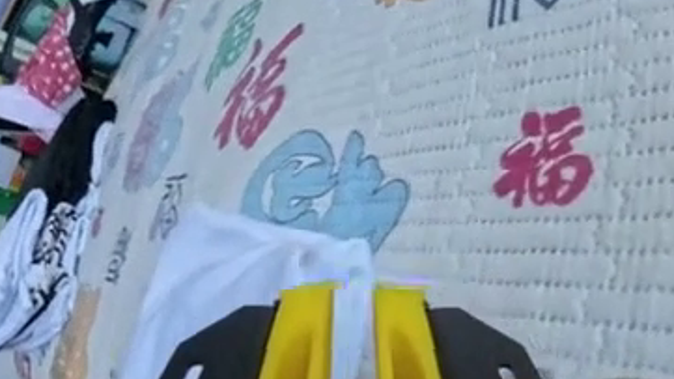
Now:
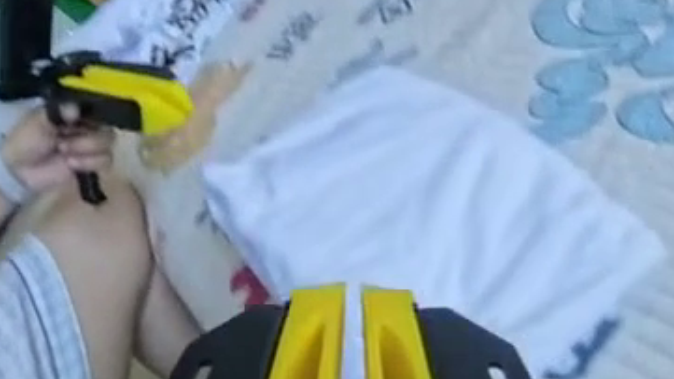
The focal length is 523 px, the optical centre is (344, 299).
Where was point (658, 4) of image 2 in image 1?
[326, 165]
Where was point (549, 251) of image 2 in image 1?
out of view
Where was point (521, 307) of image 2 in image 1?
out of view
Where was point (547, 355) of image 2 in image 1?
out of view
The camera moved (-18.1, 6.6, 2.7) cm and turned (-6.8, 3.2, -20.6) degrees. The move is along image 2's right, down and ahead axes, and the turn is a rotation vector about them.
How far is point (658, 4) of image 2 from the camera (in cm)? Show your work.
Match in image 1: (326, 165)
Lens distortion: too large to triangulate
Estimated depth: about 25.3 cm
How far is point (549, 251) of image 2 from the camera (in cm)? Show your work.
Match in image 1: out of view, so can't triangulate
Estimated depth: about 23.7 cm
